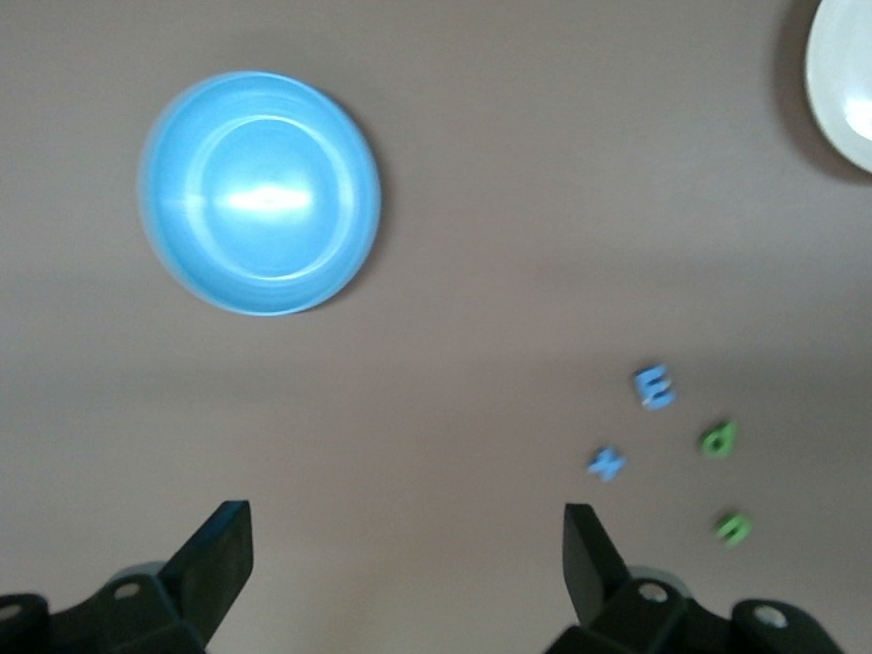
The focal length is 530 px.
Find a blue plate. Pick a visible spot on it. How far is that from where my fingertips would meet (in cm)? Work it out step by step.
Where the fingertips would meet: pixel (407, 532), depth ≈ 16.4 cm
Blue plate: pixel (262, 200), depth ≈ 45.9 cm
Ahead = object depth - fingertip depth = 45.9 - 16.4 = 29.5 cm
Right of the fingertips ≈ -14.5 cm
Down from the fingertips ≈ -17.7 cm
Total distance = √(ahead² + right² + down²) = √(29.5² + (-14.5)² + (-17.7)²) = 37.3 cm
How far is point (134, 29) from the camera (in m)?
0.441
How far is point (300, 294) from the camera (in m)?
0.465
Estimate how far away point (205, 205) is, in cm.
46.2
